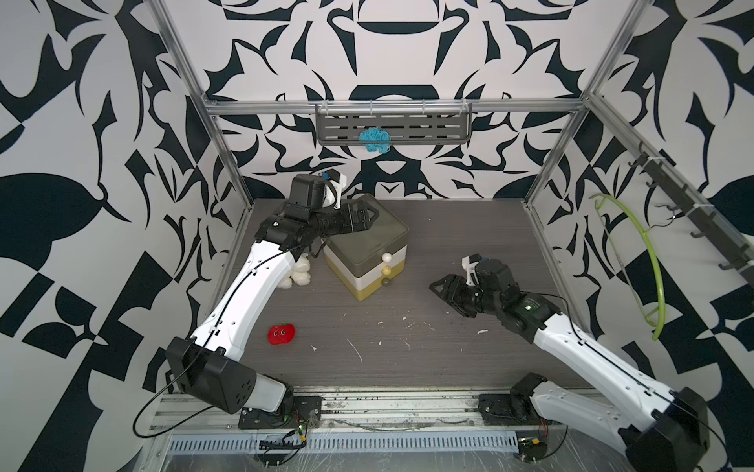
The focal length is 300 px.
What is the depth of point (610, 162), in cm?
85.1
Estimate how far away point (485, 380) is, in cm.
80.7
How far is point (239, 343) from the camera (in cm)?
42.7
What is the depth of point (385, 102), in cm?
93.9
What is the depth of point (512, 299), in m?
0.597
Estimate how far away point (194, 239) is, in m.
0.921
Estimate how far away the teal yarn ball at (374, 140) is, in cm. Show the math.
Physical size ≈ 9.7 cm
Edge pixels: (359, 140), (390, 140)
Apparent size = 390 - 359 = 31 px
Depth = focal length × physical size / apparent size = 300 × 9.7 / 31 = 93.9 cm
